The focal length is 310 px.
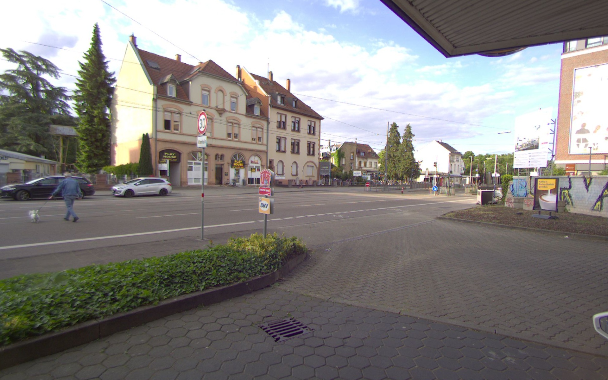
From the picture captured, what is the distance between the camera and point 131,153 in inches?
1408

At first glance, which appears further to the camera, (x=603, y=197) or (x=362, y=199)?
(x=362, y=199)

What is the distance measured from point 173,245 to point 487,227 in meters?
9.79

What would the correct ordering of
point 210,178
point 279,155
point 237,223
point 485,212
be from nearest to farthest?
point 237,223 → point 485,212 → point 210,178 → point 279,155

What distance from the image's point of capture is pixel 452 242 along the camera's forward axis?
817 cm

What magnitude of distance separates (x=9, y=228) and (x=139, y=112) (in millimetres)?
28060

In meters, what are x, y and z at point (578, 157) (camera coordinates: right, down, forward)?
(27.66, -3.40, 31.70)

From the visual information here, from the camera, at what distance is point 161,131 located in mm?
33204

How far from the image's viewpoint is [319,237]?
9293 mm

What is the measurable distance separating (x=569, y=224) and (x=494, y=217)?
7.69ft

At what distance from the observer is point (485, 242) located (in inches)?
317

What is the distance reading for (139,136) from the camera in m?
34.0

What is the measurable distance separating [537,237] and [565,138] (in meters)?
32.1

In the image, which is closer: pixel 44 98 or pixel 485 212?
pixel 485 212

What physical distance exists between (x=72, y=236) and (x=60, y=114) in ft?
230

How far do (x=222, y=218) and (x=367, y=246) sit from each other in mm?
6811

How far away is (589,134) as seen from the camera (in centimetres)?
3109

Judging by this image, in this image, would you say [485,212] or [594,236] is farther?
[485,212]

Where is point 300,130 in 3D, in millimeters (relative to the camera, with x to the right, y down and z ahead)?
(-884, -9546, 50099)

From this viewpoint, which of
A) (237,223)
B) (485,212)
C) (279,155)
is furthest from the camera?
(279,155)

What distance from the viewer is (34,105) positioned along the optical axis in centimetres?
6387

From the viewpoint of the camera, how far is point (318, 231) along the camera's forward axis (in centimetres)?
998

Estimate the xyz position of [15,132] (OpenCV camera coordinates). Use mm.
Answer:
(-51788, -10302, 55610)
